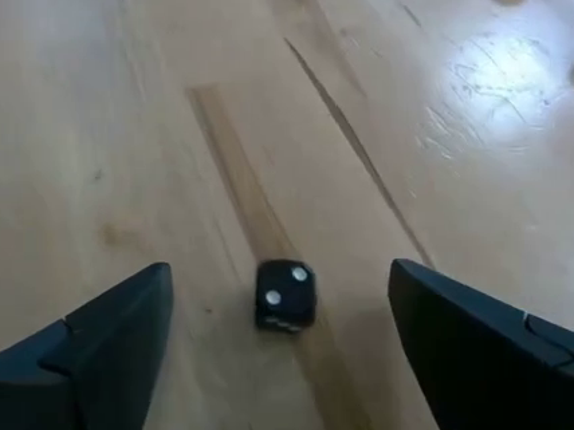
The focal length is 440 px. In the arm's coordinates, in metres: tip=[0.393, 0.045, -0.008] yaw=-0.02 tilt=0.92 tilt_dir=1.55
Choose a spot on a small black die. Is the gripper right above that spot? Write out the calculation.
Small black die: at (284, 314)
Where the gripper would land: (290, 286)
Gap right in the picture ≈ -0.002 m
Gap up in the picture ≈ -0.009 m
Picture right, in the arm's axes = (cos(yaw), sin(yaw)) = (cos(-0.02), sin(-0.02)) = (1.000, -0.020)
Picture up, in the arm's axes = (-sin(yaw), cos(yaw)) = (0.020, 1.000)
Move = gap right × picture right + gap up × picture up = -0.002 × (1.000, -0.020) + (-0.009) × (0.020, 1.000) = (-0.002, -0.009) m
Target = tip + move = (0.393, 0.045) + (-0.002, -0.009) = (0.391, 0.036) m
Distance to move = √((-0.002)² + (-0.009)²) = 0.009 m
Lined up (within 0.02 m)? 0.009 < 0.02, so yes
